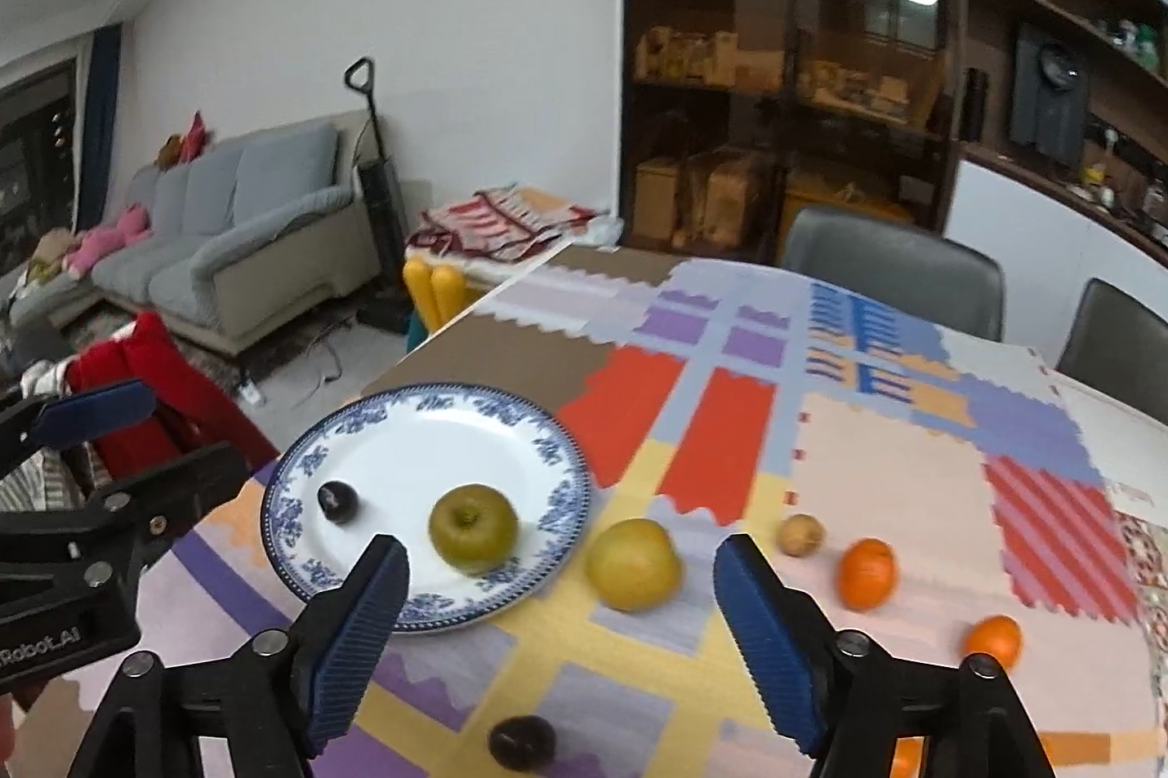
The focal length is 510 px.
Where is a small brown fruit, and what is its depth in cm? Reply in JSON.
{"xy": [800, 533], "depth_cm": 26.4}
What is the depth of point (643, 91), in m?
1.10
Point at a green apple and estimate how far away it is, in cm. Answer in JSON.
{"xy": [473, 525], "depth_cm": 24.7}
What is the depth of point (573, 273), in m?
0.61
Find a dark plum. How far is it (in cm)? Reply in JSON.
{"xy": [336, 499], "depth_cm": 28.3}
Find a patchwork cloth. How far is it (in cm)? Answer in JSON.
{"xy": [881, 462], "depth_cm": 33.6}
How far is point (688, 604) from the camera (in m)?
0.25
